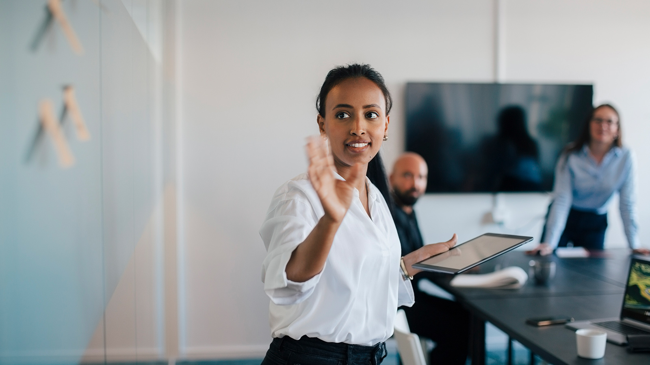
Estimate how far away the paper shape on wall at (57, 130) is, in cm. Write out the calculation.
Endpoints: (41, 101), (68, 167)
True size ~ 12.3 cm
Size in the image = sqrt((68 - 41)**2 + (167 - 101)**2) = 71 px
Focal length ~ 490 px
Depth = focal length * true size / size in the image = 490 * 12.3 / 71 = 84.9 cm
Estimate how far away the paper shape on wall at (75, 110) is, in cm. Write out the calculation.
Endpoints: (64, 86), (84, 141)
True size ~ 11.3 cm
Size in the image = sqrt((84 - 64)**2 + (141 - 86)**2) = 59 px
Depth = focal length * true size / size in the image = 490 * 11.3 / 59 = 93.8 cm
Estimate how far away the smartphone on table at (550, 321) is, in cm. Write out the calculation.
Endpoints: (526, 322), (574, 319)
True size ~ 17.6 cm
Size in the image = sqrt((574 - 526)**2 + (322 - 319)**2) = 48 px
Depth = focal length * true size / size in the image = 490 * 17.6 / 48 = 179.7 cm
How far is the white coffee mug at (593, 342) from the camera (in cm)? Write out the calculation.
Endpoints: (576, 343), (605, 343)
True size ~ 8.8 cm
Size in the image = 605 - 576 = 29 px
Depth = focal length * true size / size in the image = 490 * 8.8 / 29 = 148.7 cm
